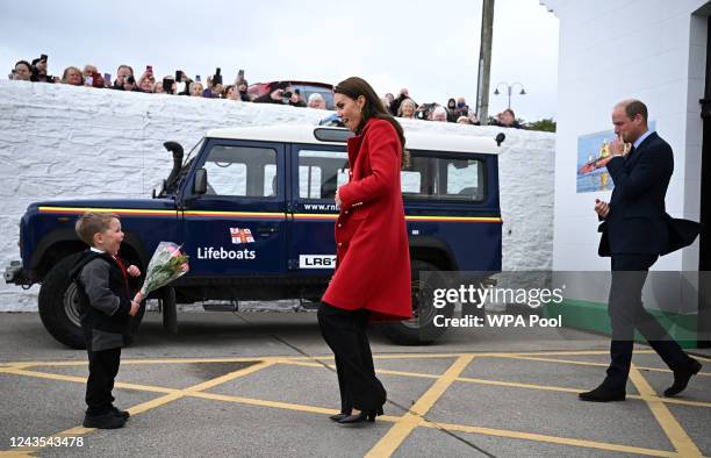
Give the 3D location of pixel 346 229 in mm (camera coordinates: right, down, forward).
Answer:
(-51, 3, 4012)

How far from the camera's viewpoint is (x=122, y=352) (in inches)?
254

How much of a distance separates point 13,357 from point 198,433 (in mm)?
3026

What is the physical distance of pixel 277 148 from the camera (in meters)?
7.22

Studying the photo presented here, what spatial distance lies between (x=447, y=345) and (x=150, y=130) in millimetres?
5146

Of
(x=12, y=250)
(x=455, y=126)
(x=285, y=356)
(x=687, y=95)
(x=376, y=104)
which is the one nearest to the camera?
(x=376, y=104)

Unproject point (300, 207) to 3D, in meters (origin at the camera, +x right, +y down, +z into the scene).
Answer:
(-0.58, -0.22, 7.21)

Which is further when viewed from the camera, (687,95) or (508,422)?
(687,95)

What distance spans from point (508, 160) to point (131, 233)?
654 centimetres

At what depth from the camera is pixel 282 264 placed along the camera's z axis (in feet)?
23.4

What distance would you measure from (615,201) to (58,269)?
16.0 ft

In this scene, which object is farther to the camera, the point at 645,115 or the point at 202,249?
the point at 202,249

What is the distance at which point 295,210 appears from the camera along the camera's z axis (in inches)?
283

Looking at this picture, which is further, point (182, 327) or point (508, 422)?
point (182, 327)

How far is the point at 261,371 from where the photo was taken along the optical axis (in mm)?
5656

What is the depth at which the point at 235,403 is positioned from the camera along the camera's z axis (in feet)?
14.8

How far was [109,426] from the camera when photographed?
12.6ft

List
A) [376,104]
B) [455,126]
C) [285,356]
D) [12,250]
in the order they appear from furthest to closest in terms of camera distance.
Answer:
[455,126]
[12,250]
[285,356]
[376,104]

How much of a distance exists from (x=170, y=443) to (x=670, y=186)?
6.32 metres

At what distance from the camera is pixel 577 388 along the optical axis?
17.2 ft

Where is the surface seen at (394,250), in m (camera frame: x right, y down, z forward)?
(0.22, 0.12, 3.95)

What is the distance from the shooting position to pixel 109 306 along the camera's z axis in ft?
12.3

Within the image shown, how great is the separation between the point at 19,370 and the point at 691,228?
5152mm
